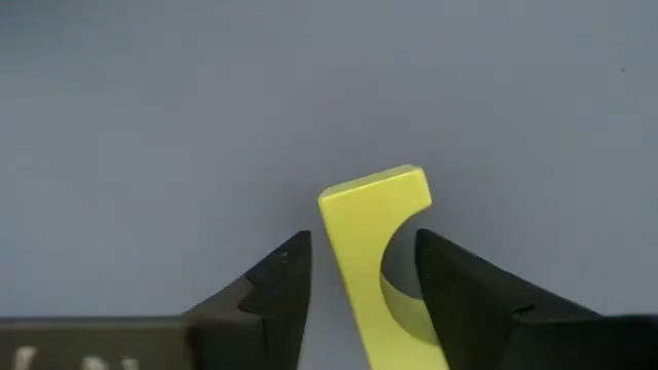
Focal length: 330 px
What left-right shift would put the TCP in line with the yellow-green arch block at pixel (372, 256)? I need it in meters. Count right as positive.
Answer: 0.001
